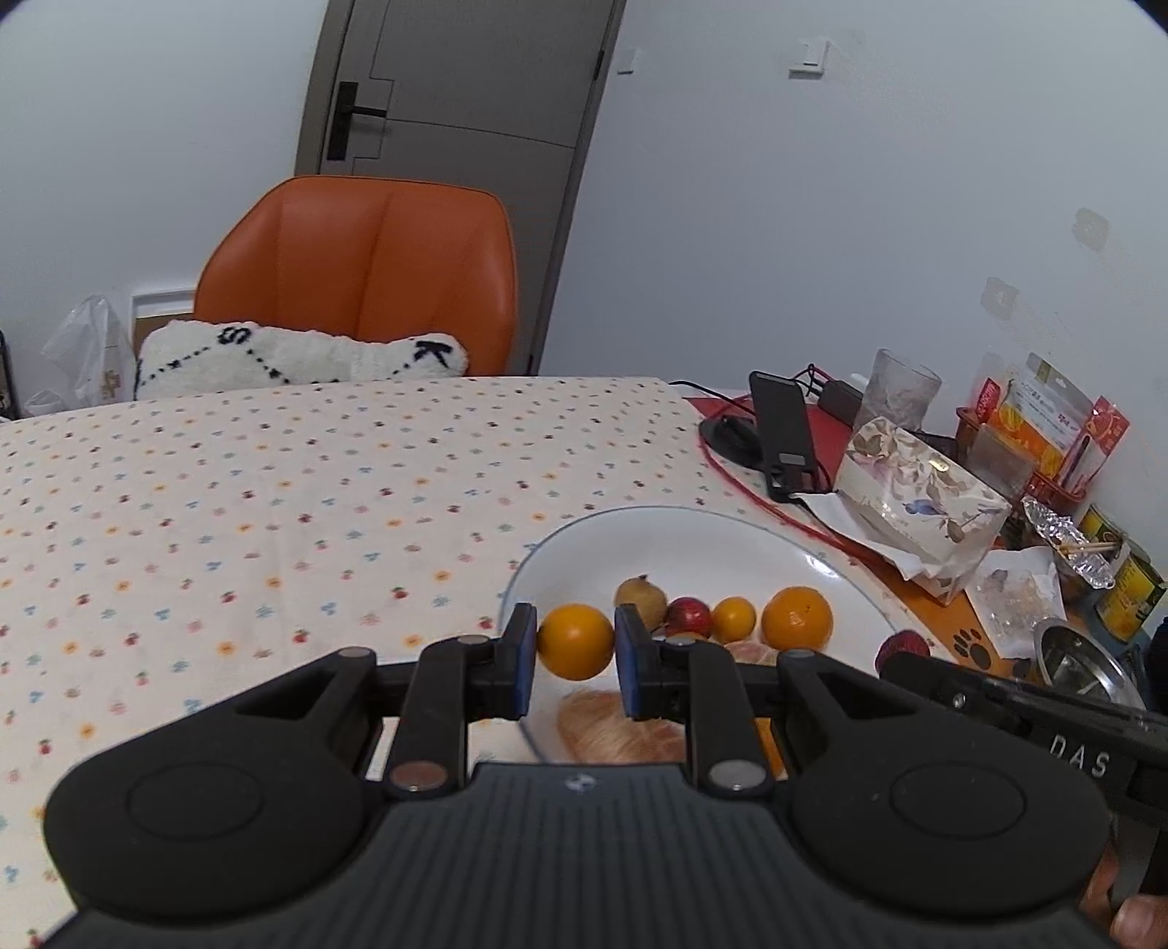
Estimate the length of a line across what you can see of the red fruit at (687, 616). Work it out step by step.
Actual size ≈ 2.2 cm
Edge pixels: (666, 615), (711, 618)
Apparent size = √((711 - 666)² + (618 - 615)²) = 45 px
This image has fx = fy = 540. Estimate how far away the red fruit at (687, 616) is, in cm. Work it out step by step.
Depth = focal length · actual size / apparent size = 540 · 2.2 / 45 = 26.4 cm
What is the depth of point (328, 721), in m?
0.07
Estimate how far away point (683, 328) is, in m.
1.25
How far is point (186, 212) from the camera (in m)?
1.07
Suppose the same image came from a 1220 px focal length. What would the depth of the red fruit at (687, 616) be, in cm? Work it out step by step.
Depth = focal length · actual size / apparent size = 1220 · 2.2 / 45 = 59.6 cm
